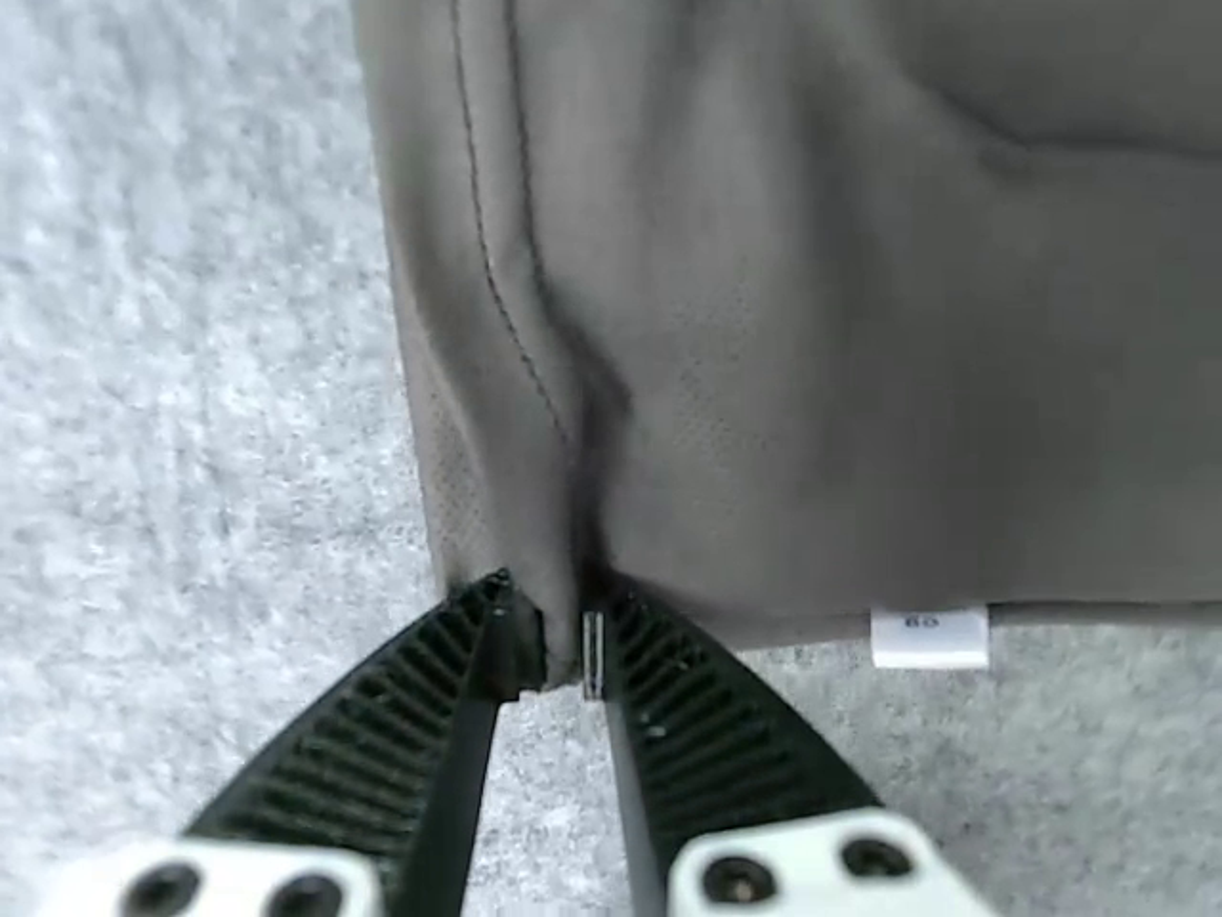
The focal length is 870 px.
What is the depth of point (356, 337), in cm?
12.6
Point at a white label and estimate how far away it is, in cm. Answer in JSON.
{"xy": [930, 637], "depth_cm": 13.8}
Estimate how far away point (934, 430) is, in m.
0.128
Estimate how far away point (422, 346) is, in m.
0.120
